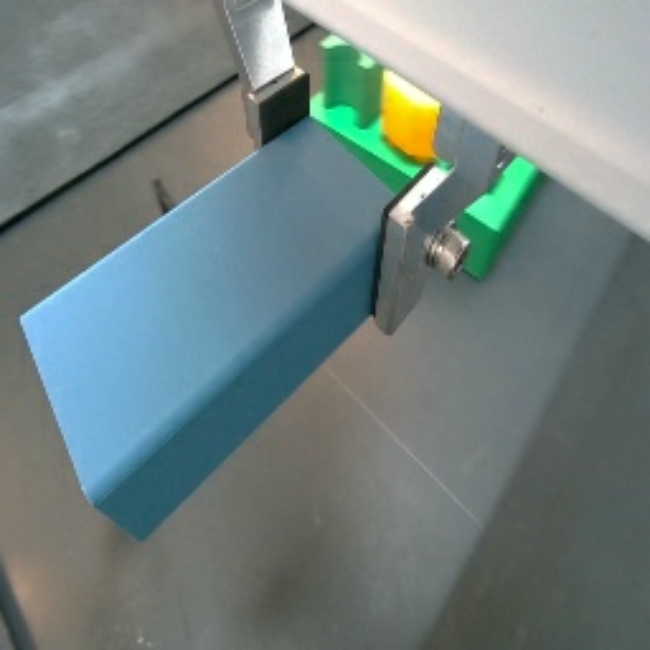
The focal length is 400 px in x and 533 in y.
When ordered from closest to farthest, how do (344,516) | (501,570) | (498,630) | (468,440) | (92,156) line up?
(498,630) → (501,570) → (344,516) → (468,440) → (92,156)

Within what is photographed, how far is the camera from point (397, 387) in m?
0.330

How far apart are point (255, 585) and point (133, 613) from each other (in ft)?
0.264

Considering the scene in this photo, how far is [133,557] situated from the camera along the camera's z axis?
0.274 metres

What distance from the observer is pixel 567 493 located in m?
0.248

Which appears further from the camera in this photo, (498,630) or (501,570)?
(501,570)

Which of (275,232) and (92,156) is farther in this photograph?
(92,156)

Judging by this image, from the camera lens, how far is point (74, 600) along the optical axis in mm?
263

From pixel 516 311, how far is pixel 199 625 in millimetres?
322

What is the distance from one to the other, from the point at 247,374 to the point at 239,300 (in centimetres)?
1.6

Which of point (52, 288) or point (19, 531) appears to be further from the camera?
point (52, 288)

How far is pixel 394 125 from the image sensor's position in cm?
37.7

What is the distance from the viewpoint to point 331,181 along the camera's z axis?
13.5 cm

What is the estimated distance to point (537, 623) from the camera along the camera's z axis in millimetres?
207

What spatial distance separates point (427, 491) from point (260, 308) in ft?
0.735

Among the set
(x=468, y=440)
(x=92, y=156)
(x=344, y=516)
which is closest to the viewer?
(x=344, y=516)

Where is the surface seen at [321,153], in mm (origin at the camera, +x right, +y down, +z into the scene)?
(1, -46, 142)

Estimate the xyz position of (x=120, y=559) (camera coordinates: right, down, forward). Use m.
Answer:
(-0.137, 0.123, 0.274)

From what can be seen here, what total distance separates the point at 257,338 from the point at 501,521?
9.06 inches

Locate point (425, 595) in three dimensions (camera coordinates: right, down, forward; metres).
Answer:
(0.071, 0.134, 0.259)

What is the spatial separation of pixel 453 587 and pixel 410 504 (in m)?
0.048

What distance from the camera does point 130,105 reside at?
0.488m

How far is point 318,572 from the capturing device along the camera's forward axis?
0.267m
